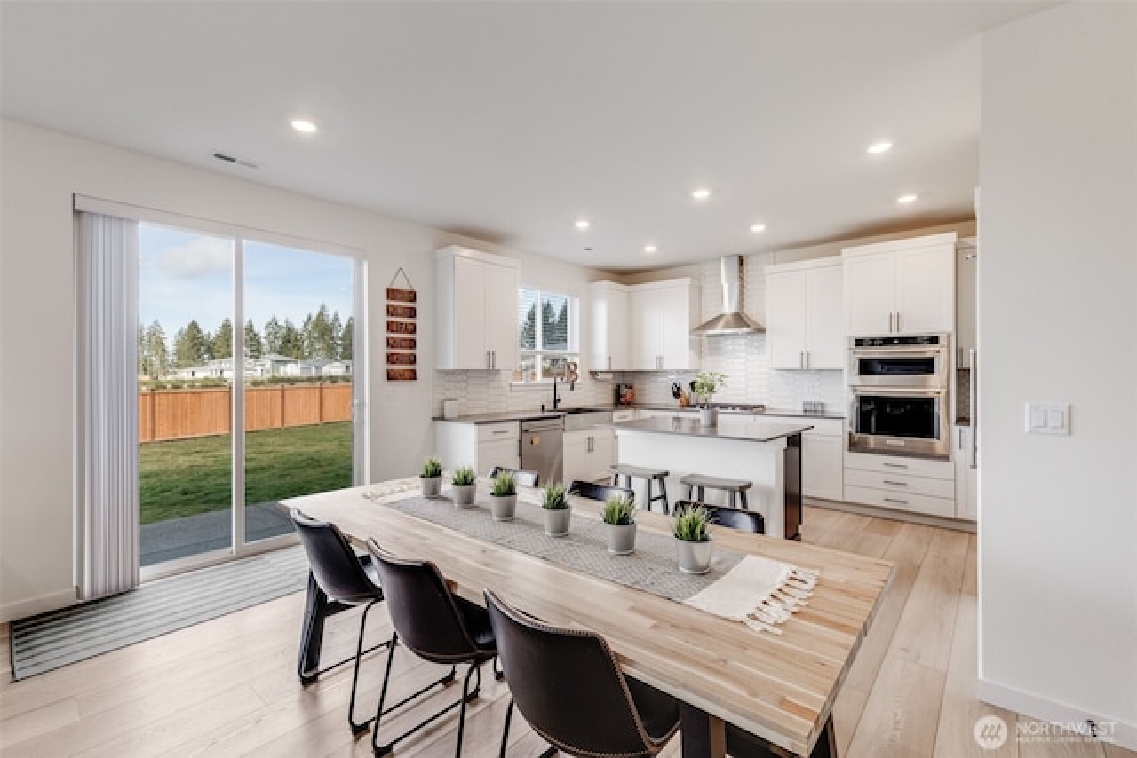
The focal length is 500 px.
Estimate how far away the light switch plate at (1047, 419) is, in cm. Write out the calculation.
Edges: (1025, 418), (1070, 418)
Actual span ≈ 17.1 cm
Span in pixels = 1070 - 1025 = 45 px
Depth = focal length × actual span / span in pixels = 500 × 17.1 / 45 = 190.0 cm
